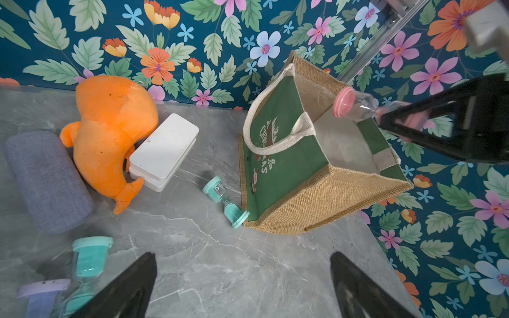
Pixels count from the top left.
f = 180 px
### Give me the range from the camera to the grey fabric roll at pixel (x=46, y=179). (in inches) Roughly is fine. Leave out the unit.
9

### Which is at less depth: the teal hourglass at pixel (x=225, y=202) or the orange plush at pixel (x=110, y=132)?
orange plush

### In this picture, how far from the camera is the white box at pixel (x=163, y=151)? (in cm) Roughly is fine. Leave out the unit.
32

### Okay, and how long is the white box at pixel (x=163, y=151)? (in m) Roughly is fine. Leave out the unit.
0.14

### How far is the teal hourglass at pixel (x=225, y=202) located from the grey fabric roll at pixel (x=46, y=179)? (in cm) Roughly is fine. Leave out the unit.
27

